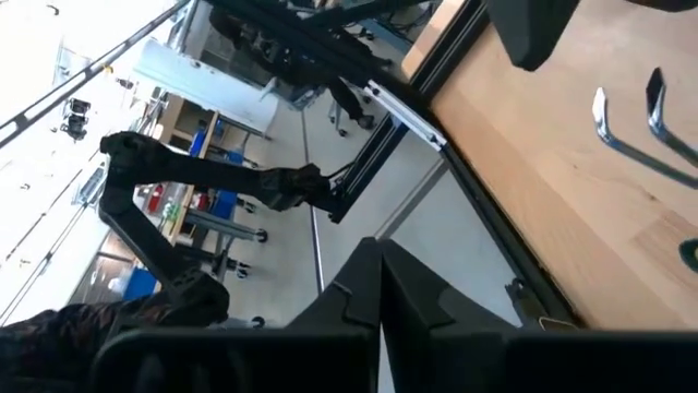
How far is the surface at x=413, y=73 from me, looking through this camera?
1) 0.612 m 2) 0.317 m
1)
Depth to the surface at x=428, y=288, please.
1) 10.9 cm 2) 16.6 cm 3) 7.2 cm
3)
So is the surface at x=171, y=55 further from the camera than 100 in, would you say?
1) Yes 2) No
1)
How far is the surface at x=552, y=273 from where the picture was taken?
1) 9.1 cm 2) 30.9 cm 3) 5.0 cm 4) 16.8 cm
2)
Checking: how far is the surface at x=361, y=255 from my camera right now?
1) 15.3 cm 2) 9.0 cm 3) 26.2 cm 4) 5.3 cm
2)
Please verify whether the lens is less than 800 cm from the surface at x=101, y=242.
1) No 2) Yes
2)
